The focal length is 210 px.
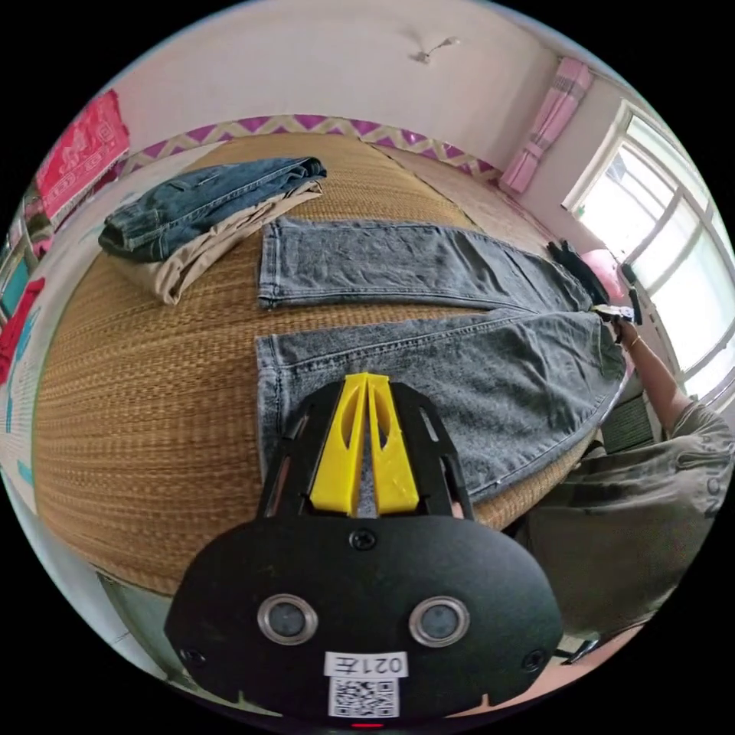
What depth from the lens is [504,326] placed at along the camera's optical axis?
0.357 metres

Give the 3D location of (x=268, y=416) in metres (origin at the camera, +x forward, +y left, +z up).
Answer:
(0.202, 0.105, -0.042)

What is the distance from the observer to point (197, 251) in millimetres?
253

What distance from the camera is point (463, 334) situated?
0.324m

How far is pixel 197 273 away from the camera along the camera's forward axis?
0.261m

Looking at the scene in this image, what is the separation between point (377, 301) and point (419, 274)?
0.116 meters

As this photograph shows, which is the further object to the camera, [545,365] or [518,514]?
[545,365]

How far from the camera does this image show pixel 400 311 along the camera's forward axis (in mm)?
324

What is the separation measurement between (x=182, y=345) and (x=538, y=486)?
552mm

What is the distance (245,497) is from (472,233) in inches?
30.96

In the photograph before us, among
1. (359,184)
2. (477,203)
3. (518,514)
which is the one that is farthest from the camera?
(477,203)

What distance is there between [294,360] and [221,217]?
326 mm

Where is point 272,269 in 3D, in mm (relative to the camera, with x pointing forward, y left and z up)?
(286, 151, 162)

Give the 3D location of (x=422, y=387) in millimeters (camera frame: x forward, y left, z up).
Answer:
(271, -66, -15)

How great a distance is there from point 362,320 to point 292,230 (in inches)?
9.26

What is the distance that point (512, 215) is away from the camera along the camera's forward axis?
109.2 cm

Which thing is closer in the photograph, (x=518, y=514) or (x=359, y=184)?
(x=518, y=514)

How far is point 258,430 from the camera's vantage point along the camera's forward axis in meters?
0.197

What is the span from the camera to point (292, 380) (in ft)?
0.741

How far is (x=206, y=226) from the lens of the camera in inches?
10.01

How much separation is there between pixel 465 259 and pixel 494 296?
0.118 meters

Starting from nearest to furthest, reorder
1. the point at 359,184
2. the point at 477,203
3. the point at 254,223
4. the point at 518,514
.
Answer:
the point at 518,514 → the point at 254,223 → the point at 359,184 → the point at 477,203
